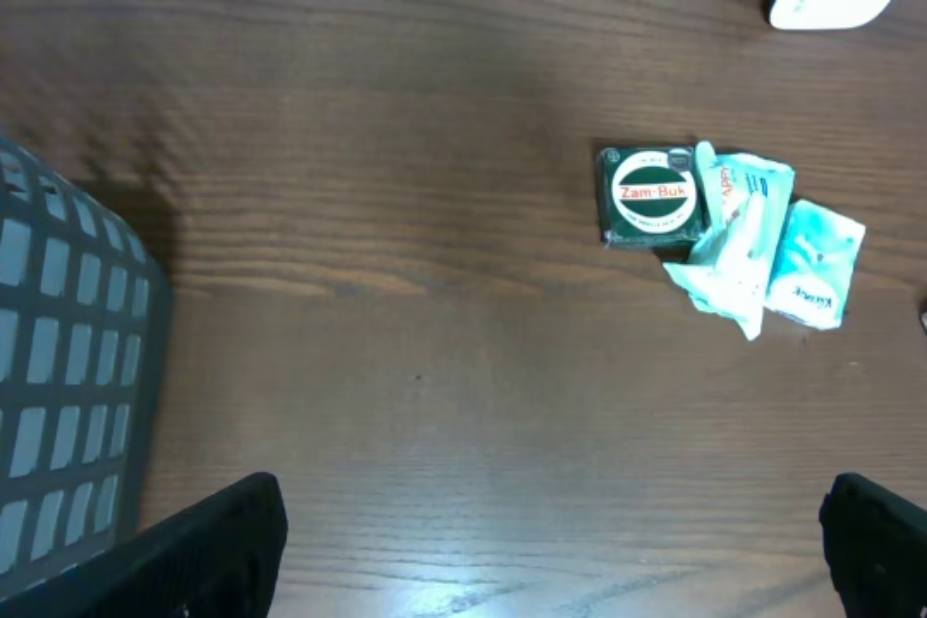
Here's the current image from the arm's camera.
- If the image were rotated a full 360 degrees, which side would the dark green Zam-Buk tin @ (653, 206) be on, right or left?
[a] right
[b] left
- a
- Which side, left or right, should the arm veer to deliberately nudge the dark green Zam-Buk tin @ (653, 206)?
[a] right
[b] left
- a
